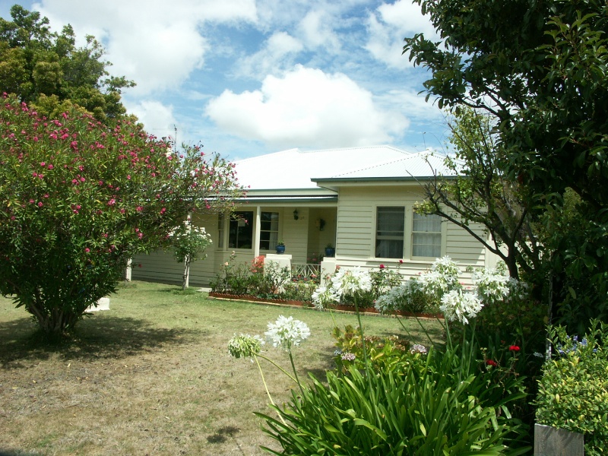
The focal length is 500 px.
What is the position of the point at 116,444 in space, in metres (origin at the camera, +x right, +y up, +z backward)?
(-1.65, -1.91, -4.36)

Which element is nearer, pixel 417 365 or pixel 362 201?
pixel 417 365

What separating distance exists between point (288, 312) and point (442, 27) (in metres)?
8.28

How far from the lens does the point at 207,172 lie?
8.46 meters

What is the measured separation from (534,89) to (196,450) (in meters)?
4.67

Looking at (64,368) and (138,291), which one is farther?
(138,291)

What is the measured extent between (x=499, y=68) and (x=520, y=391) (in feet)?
10.0

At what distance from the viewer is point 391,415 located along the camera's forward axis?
10.0 ft

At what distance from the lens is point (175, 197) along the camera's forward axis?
8.09m

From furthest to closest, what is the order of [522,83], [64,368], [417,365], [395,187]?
[395,187], [64,368], [522,83], [417,365]

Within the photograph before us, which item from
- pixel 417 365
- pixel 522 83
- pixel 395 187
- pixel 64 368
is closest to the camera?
pixel 417 365

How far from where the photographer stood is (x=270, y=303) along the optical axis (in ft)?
45.6

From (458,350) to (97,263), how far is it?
4885 millimetres

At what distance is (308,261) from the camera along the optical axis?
18906 mm

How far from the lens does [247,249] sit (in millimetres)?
18984

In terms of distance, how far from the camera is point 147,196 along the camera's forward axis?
7.61 m

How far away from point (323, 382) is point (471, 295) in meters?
2.68

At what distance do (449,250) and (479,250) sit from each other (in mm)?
780

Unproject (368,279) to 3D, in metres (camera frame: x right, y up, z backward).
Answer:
(0.58, -0.46, -4.46)

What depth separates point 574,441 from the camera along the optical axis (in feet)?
9.40

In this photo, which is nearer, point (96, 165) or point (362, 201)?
point (96, 165)

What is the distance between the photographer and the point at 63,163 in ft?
21.1

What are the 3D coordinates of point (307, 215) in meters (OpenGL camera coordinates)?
(0.13, 0.47, -18.73)
